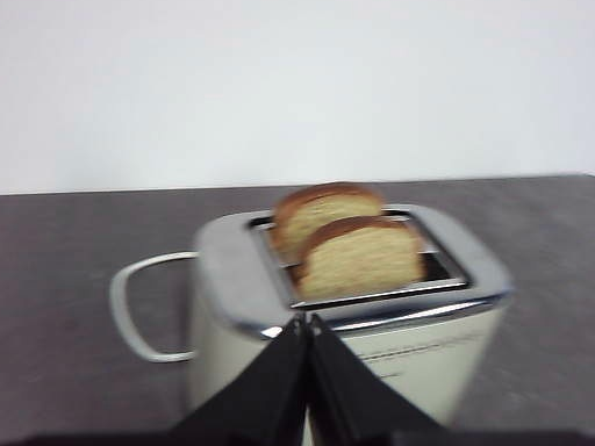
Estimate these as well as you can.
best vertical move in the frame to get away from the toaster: up
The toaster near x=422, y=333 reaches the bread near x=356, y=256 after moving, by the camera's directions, 0.049 meters left, 0.058 meters up and 0.003 meters back.
